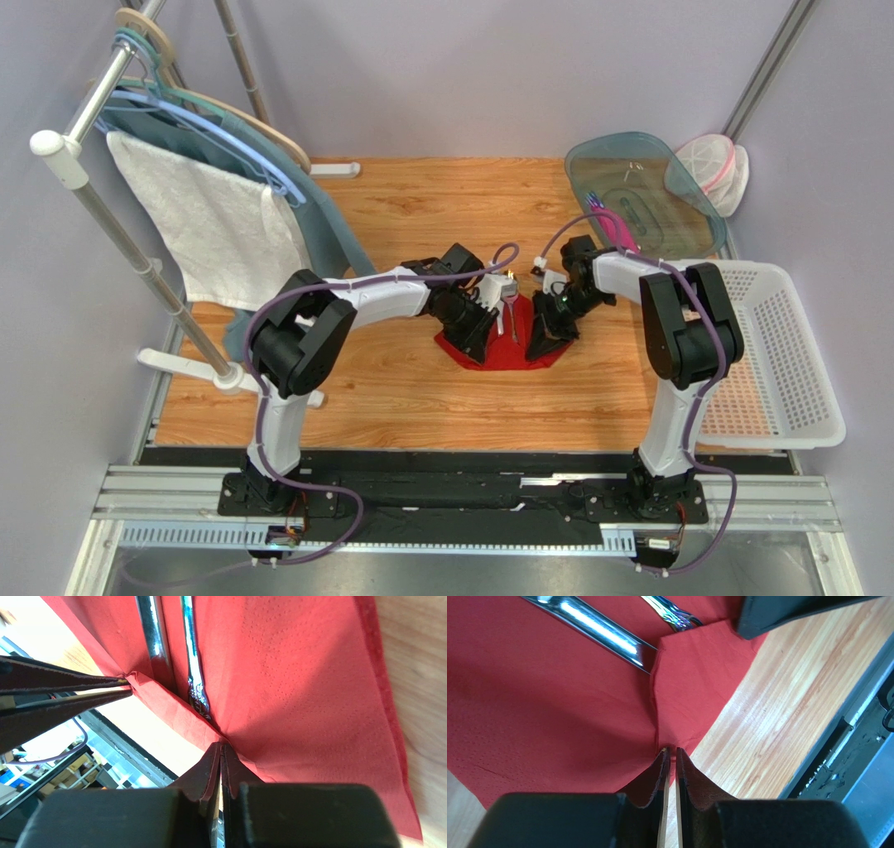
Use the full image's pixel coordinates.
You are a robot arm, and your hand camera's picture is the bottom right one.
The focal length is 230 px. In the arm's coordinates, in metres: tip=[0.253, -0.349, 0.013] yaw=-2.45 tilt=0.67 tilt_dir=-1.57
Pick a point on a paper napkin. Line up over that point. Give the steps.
Paper napkin: pixel (541, 700)
Spot straight below the gripper: (670, 750)
Gap right in the image ~ -0.068 m
Gap up in the image ~ 0.043 m
Image right, in the arm's axes = (cos(yaw), sin(yaw)) = (cos(-2.45), sin(-2.45)) = (-0.770, -0.638)
Image up, in the arm's axes = (-sin(yaw), cos(yaw)) = (0.638, -0.770)
Move = gap right * image right + gap up * image up = -0.068 * (-0.770, -0.638) + 0.043 * (0.638, -0.770) = (0.080, 0.010) m
Target = tip + move = (0.253, -0.349) + (0.080, 0.010) = (0.333, -0.339) m
Distance to move = sqrt(0.080**2 + 0.010**2) = 0.081 m
Already lined up (within 0.02 m)? 0.081 >= 0.02, so no
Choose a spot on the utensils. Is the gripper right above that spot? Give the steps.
Utensils: pixel (599, 630)
Spot straight below the gripper: (670, 750)
Gap right in the image ~ -0.039 m
Gap up in the image ~ 0.074 m
Image right, in the arm's axes = (cos(yaw), sin(yaw)) = (cos(-2.45), sin(-2.45)) = (-0.770, -0.638)
Image up, in the arm's axes = (-sin(yaw), cos(yaw)) = (0.638, -0.770)
Move = gap right * image right + gap up * image up = -0.039 * (-0.770, -0.638) + 0.074 * (0.638, -0.770) = (0.077, -0.032) m
Target = tip + move = (0.253, -0.349) + (0.077, -0.032) = (0.330, -0.381) m
Distance to move = sqrt(0.077**2 + (-0.032)**2) = 0.083 m
Lined up (within 0.02 m)? 0.083 >= 0.02, so no
